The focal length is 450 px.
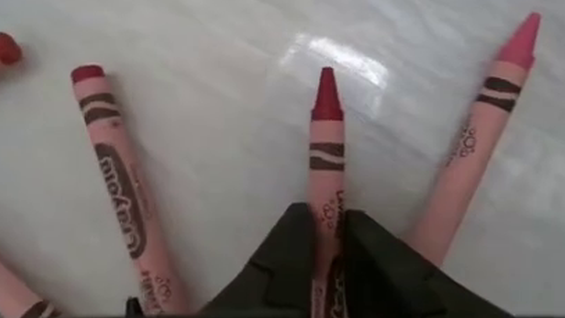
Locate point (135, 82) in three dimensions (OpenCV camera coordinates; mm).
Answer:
(-42, -22, 129)

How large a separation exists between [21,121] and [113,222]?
4.2 centimetres

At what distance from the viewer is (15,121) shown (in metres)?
0.132

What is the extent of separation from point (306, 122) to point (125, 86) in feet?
0.174

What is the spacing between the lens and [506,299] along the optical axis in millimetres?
109

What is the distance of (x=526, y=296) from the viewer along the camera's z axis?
0.108m

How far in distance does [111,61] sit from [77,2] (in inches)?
0.88

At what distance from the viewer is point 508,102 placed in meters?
0.107

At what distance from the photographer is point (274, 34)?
124 millimetres

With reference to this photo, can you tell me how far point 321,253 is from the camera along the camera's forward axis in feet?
0.339

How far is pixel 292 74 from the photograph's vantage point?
122mm

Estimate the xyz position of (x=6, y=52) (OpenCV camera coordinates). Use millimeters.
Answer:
(-73, -28, 119)

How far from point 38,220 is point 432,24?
0.122 m

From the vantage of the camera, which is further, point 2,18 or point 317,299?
point 2,18

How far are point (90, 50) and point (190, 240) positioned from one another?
0.207 ft

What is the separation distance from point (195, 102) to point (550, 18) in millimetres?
96

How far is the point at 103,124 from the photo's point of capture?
0.385 ft

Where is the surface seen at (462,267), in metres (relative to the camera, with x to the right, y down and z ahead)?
(0.045, 0.027, 0.111)

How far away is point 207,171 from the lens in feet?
0.406
